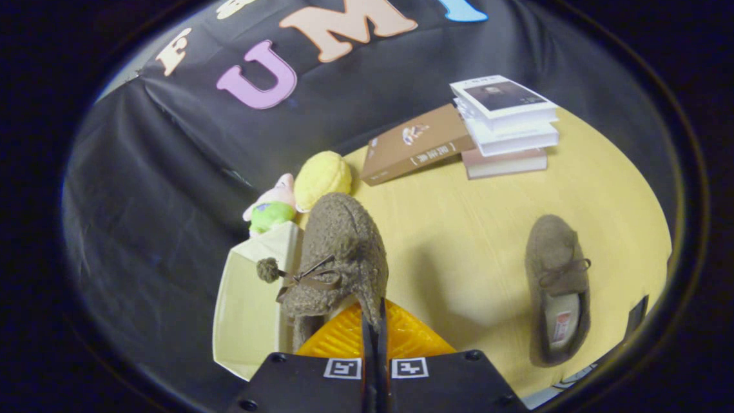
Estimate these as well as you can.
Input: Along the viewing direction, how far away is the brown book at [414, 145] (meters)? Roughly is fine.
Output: ~0.43m
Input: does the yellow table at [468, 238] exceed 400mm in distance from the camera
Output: no
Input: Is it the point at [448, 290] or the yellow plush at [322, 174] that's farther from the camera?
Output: the yellow plush at [322, 174]
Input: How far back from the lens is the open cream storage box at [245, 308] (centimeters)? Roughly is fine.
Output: ~31cm
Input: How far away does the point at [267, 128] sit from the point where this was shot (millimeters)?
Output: ~739mm
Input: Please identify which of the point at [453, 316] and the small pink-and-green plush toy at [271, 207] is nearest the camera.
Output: the point at [453, 316]
